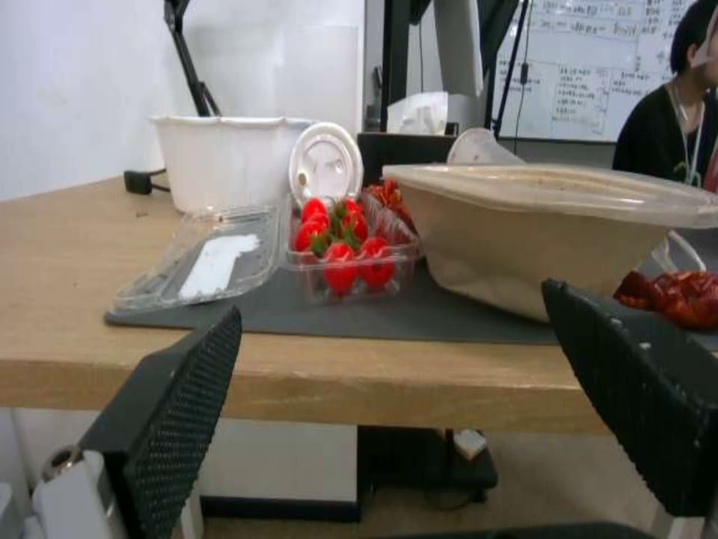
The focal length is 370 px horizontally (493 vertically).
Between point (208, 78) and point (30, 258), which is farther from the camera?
point (208, 78)

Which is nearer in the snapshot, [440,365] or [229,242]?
[440,365]

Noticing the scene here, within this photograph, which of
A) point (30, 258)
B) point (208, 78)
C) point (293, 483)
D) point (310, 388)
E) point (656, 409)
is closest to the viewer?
point (656, 409)

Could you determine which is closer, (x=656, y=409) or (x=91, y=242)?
(x=656, y=409)

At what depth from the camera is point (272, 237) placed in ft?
1.101

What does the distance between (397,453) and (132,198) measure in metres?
0.909

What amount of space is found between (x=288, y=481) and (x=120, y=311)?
35.11 inches

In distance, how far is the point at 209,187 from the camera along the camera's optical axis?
1.425 ft

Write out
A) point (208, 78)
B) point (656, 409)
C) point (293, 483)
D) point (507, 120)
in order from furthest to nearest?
point (507, 120) → point (293, 483) → point (208, 78) → point (656, 409)

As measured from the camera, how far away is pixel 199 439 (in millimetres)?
90

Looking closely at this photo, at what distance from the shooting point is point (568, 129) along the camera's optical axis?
2521mm

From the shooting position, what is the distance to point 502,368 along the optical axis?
0.641 ft

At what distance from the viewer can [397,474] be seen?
3.568 ft

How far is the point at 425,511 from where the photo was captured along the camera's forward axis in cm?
107.7

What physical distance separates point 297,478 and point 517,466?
750 millimetres

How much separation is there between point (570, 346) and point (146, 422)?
0.109 metres

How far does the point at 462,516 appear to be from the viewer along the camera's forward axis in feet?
3.515

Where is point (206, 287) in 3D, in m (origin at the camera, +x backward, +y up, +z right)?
(-0.257, -0.005, -0.113)

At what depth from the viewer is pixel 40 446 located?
0.973 m

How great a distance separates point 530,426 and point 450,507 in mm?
1035

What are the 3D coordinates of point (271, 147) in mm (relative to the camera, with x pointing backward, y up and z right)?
(-436, 116, -112)

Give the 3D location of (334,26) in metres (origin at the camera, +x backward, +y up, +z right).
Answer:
(-0.704, 0.365, -0.060)

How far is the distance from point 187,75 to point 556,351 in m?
0.712
